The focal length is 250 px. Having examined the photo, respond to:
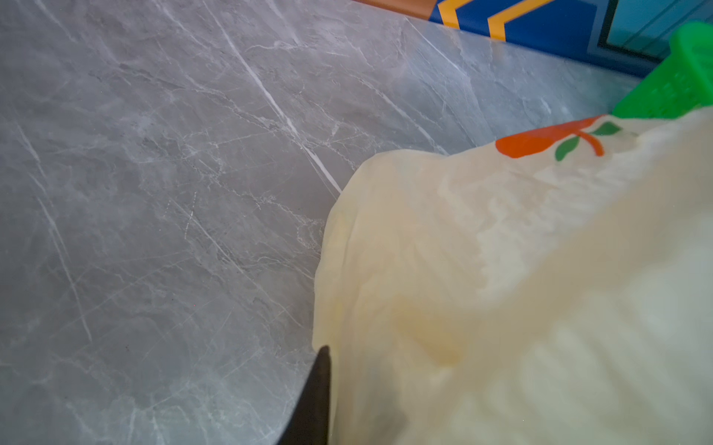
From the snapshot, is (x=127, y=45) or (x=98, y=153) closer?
(x=98, y=153)

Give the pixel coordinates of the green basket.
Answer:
(679,84)

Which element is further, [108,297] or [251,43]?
[251,43]

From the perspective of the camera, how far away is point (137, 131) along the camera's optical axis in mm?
232

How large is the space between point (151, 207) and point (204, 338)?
114 mm

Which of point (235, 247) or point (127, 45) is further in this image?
point (127, 45)

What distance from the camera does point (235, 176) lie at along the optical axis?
0.237 meters

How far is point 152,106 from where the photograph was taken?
24.3 centimetres

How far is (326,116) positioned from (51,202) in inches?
9.72

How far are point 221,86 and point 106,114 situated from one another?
104 millimetres

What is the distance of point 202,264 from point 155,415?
100 mm

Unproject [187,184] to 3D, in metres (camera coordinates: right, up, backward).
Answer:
(-0.145, 0.028, -0.226)

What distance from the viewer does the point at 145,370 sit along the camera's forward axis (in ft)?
0.593

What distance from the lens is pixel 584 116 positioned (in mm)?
359

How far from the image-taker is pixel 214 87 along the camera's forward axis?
0.262m

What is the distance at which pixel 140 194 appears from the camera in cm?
21.6

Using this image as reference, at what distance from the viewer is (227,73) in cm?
27.0

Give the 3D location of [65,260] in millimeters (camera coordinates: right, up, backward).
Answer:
(-217, -30, -192)
